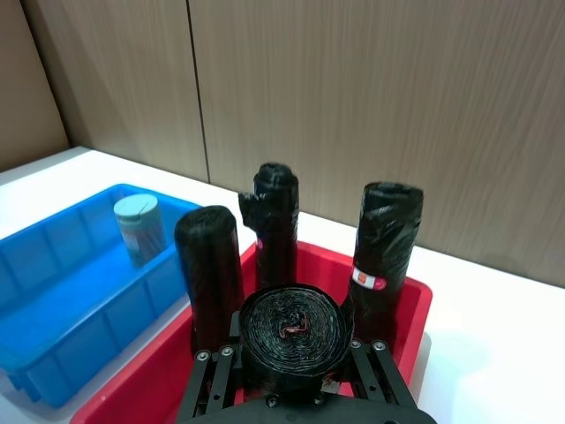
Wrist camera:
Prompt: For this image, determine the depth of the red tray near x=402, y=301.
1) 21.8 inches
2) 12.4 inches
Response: 2

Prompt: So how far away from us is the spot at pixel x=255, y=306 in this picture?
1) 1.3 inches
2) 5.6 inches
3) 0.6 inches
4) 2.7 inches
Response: 2

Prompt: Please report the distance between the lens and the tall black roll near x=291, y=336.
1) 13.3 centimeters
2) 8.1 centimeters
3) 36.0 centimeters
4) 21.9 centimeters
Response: 1

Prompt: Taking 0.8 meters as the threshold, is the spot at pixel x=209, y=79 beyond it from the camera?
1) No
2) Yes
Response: 1

